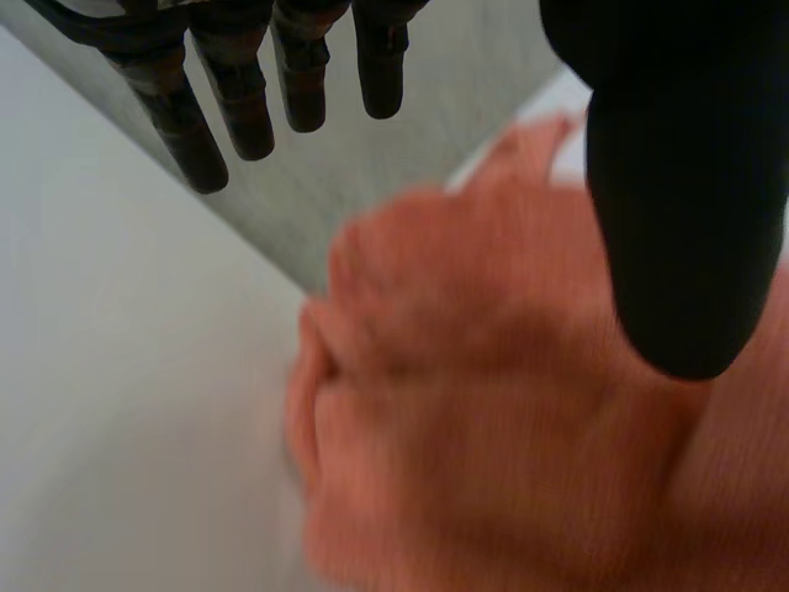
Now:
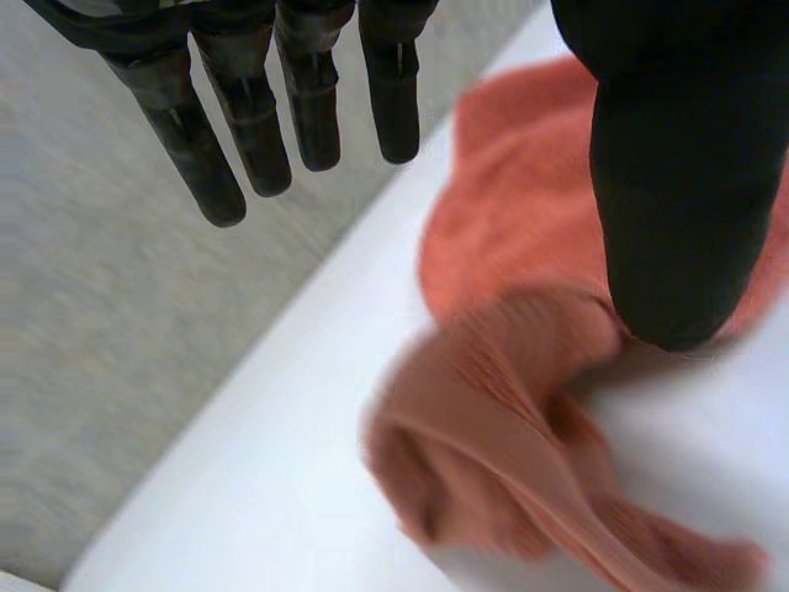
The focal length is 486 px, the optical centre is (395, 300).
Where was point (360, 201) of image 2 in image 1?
out of view
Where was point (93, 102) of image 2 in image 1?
out of view
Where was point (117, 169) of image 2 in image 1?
out of view
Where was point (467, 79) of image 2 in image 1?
out of view
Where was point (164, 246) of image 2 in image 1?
out of view
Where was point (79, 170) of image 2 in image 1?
out of view
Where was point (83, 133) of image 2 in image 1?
out of view
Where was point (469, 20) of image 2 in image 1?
out of view
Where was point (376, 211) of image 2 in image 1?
out of view
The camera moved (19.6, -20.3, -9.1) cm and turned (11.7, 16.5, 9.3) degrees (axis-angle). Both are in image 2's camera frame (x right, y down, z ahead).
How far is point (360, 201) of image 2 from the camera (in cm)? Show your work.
In image 1: out of view, so can't triangulate
Depth by eye ~ 76.7 cm
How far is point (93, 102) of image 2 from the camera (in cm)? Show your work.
In image 1: out of view, so can't triangulate
Depth by eye ~ 58.9 cm
